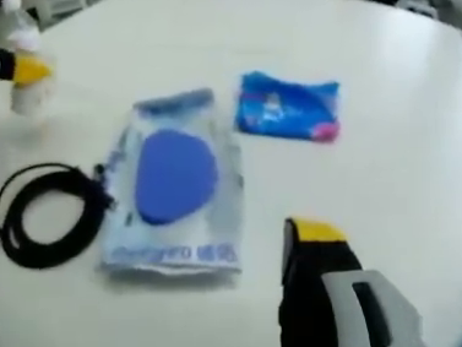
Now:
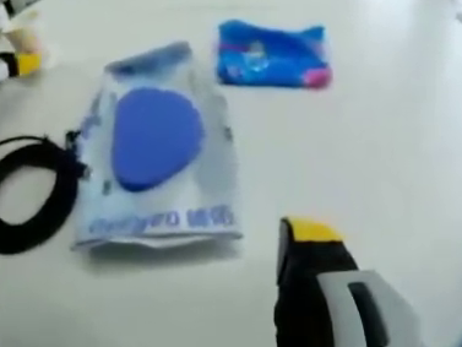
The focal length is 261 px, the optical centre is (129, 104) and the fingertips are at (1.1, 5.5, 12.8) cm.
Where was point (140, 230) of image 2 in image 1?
[157, 260]
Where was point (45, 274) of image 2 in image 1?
[70, 292]
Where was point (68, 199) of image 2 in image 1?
[93, 226]
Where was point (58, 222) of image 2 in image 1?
[83, 245]
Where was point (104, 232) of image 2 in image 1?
[125, 259]
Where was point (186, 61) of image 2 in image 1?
[208, 108]
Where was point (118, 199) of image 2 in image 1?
[138, 230]
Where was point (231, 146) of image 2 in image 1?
[241, 192]
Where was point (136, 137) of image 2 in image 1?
[158, 176]
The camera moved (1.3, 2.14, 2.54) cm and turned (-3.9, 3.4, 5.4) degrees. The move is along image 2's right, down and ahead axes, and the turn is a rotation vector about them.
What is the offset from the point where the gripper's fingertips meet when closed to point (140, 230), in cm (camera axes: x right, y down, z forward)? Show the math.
In image 1: (157, 260)
Lens distortion: too large to triangulate
Estimated depth ≈ 13.6 cm
Right of the camera ≈ 0.7 cm
Down from the camera ≈ 7.2 cm
Offset = (right, down, depth) - fingertips = (0.7, 7.2, 13.6) - (1.1, 5.5, 12.8) = (-0.4, 1.7, 0.8) cm
Would closing now pinch that exact spot? maybe
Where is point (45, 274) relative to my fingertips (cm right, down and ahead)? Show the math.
In image 1: (70, 292)
Lens distortion: too large to triangulate
Estimated depth ≈ 14.7 cm
Right of the camera ≈ -5.8 cm
Down from the camera ≈ 11.8 cm
Offset = (right, down, depth) - fingertips = (-5.8, 11.8, 14.7) - (1.1, 5.5, 12.8) = (-6.9, 6.3, 1.9) cm
Would closing now pinch that exact spot? no
